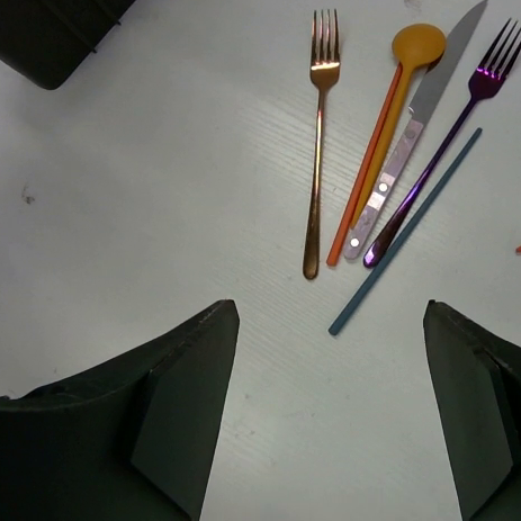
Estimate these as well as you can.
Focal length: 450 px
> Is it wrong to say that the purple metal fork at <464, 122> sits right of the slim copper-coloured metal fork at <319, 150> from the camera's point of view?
No.
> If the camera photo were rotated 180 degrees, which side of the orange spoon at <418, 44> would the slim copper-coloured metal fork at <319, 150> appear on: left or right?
Right.
